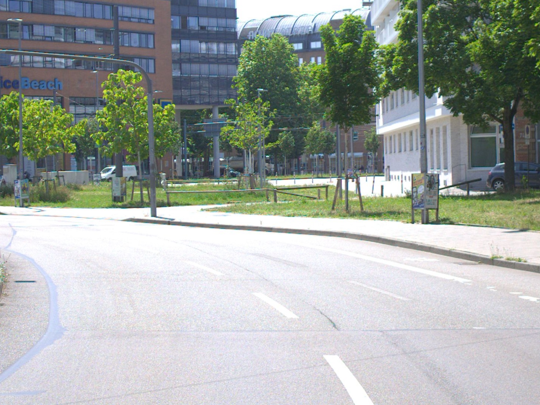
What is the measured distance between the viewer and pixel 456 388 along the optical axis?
9.37 metres

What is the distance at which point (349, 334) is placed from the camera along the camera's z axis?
1251 centimetres

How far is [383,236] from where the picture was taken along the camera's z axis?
94.9ft

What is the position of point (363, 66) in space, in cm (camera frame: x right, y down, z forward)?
(293, -422, 4062)

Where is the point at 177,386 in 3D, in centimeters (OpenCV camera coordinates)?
(-66, 132, 933)

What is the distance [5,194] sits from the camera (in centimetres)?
6992

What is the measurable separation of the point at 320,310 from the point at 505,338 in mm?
3076

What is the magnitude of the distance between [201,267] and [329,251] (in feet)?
17.0

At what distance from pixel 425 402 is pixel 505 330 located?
4.56 meters

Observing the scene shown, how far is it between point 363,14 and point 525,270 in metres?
20.0

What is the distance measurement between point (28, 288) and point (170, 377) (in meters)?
7.62

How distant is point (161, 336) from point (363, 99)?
28297mm

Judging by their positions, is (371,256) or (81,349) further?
(371,256)

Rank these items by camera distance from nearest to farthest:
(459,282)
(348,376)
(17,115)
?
(348,376) < (459,282) < (17,115)

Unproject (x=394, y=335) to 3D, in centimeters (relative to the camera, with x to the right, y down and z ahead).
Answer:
(119, 127, 1242)

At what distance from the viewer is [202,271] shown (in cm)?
2041

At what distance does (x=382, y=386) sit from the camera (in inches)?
371

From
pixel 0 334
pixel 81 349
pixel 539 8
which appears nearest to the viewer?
pixel 81 349

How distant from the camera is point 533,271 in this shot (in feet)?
69.6

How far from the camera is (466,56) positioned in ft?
168

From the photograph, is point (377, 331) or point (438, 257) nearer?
point (377, 331)

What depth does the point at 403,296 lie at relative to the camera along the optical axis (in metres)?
16.6

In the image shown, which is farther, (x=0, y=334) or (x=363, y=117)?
(x=363, y=117)
